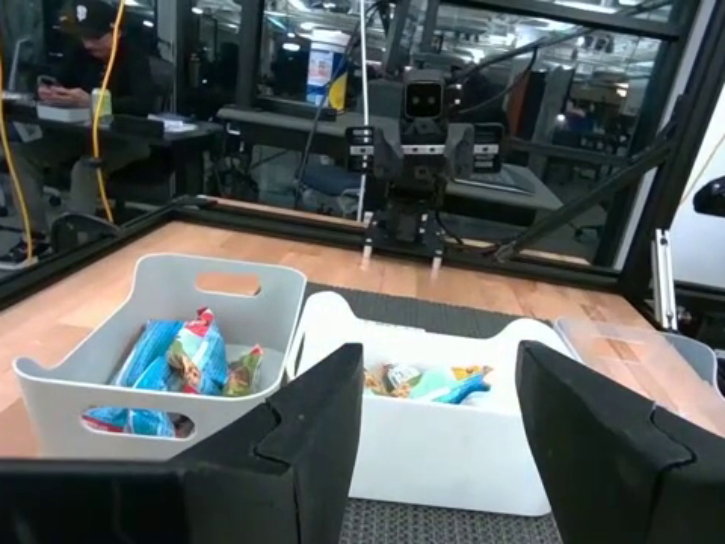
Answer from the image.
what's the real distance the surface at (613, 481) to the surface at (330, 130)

roughly 1115 mm

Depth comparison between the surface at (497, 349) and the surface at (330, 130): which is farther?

the surface at (330, 130)

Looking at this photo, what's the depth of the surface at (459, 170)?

roughly 572 mm

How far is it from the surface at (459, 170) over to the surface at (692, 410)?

roughly 356 mm

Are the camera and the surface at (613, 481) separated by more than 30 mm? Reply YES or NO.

YES

